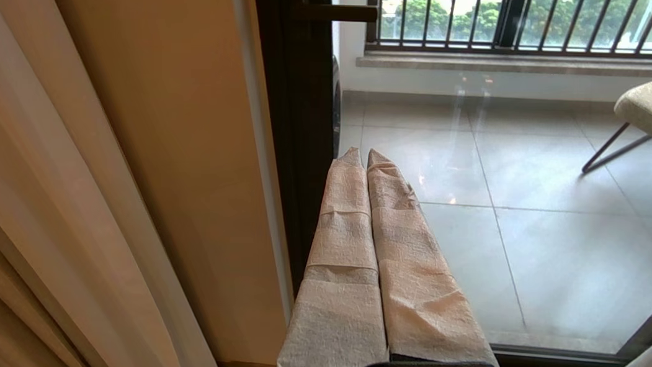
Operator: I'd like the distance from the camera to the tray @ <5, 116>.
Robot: Not found.
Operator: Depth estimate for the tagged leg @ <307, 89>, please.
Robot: Not found.
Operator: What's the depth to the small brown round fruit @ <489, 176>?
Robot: Small brown round fruit not visible.
Operator: I'd like the distance from the camera to the point at <147, 154>.
Robot: 0.62 metres.
Operator: What's the distance from my viewpoint to the point at <492, 138>?
Robot: 1.79 metres.
